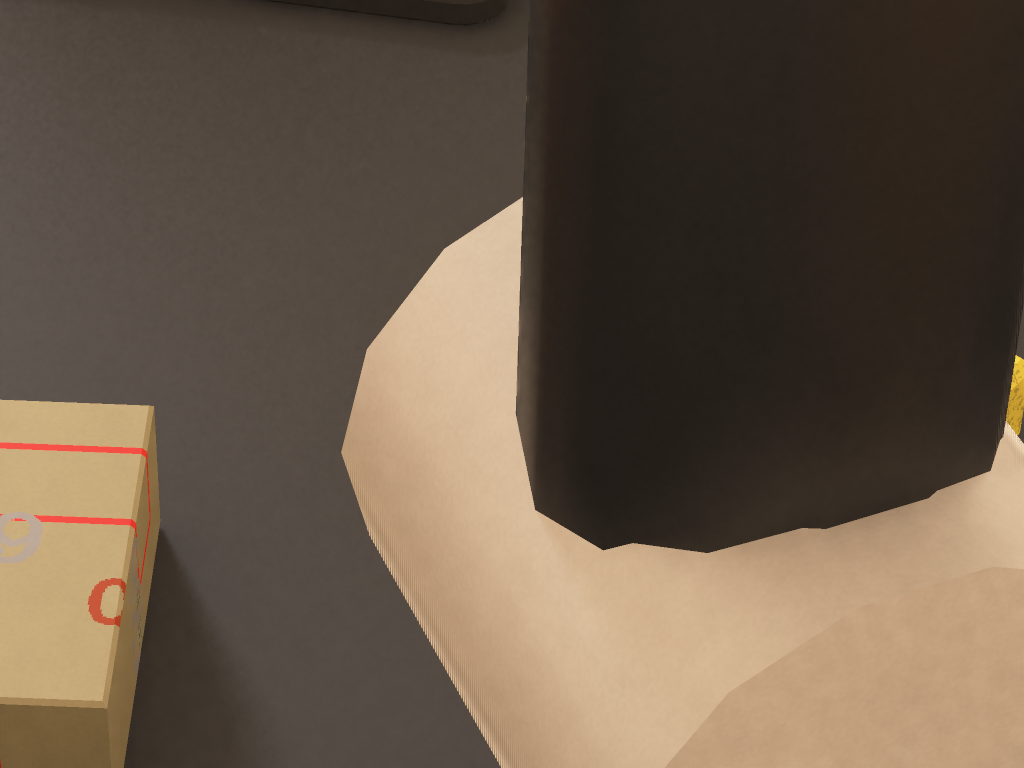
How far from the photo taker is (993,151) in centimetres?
39.7

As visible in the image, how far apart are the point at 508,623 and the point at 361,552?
0.21 meters

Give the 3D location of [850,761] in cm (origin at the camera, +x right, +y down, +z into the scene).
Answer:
(3.9, 4.4, 43.2)

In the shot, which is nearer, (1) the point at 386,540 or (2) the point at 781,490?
(2) the point at 781,490

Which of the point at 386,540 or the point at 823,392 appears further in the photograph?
the point at 386,540

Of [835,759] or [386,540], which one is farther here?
[386,540]

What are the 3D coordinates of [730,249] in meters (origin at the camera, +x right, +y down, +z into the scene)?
(0.023, -0.014, 0.397)

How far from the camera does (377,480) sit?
47.7 centimetres

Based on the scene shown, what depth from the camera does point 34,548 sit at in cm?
61.5

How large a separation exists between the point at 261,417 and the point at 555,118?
0.28 m

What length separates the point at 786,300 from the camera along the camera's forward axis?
401 mm

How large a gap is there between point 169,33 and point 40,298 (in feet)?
0.29

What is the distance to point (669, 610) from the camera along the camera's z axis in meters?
0.42

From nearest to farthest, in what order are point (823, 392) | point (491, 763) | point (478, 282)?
point (823, 392) < point (478, 282) < point (491, 763)

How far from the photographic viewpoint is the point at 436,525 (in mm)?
463

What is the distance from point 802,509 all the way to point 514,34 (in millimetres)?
364

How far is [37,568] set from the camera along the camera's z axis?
61.1 cm

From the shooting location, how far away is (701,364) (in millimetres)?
409

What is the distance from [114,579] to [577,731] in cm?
19.2

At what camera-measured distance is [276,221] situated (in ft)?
2.38

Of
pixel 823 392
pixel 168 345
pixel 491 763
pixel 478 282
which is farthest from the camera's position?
pixel 168 345

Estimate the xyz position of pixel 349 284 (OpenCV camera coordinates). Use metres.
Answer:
(-0.031, -0.019, 0.713)

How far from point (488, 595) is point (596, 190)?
0.221 feet
